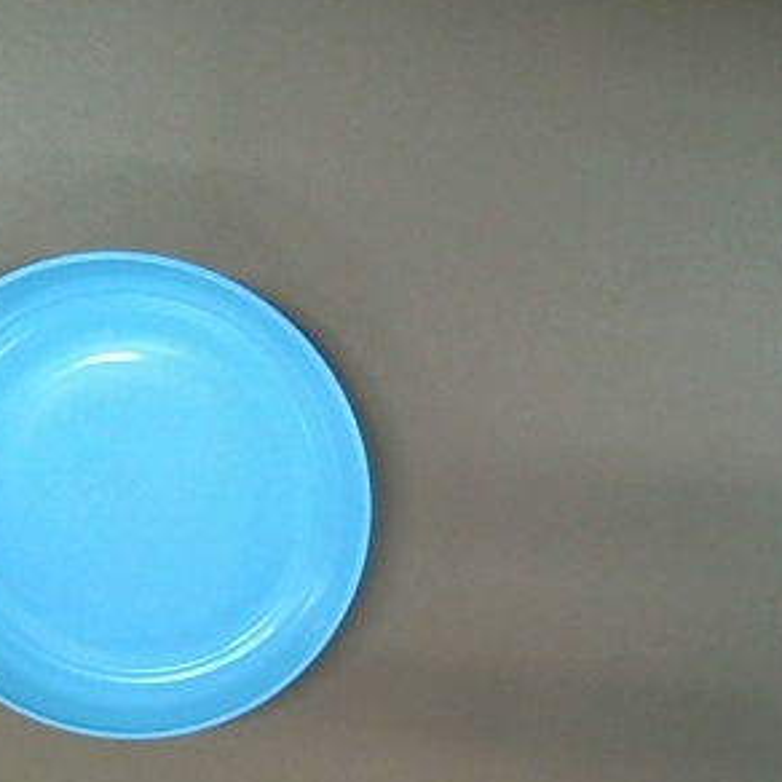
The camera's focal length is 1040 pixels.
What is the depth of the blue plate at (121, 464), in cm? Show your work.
True size ≈ 19.8 cm
Edge pixels: (123, 255), (123, 735)
Size in the image = 735 − 255 = 480 px
Depth = focal length × true size ÷ size in the image = 1040 × 19.8 ÷ 480 = 42.9 cm
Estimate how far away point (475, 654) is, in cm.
45.6
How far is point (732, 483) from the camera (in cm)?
43.7
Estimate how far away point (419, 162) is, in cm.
40.6
